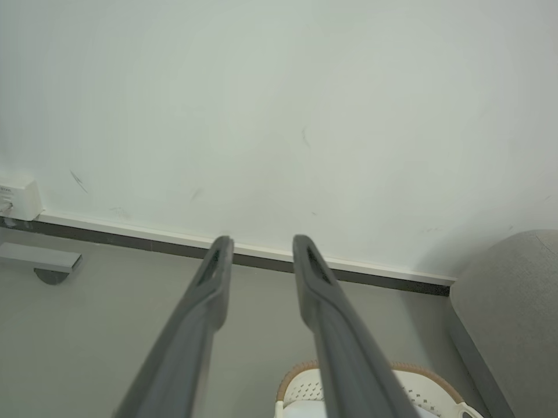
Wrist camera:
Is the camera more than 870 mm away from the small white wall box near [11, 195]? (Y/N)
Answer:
N.
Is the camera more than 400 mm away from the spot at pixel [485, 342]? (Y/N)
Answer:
Y.
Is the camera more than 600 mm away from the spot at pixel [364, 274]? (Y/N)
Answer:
Y.
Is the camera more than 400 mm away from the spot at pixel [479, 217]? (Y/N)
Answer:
Y.
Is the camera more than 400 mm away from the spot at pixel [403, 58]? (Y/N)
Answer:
Y.
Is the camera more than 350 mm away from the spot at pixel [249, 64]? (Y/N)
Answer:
Y.
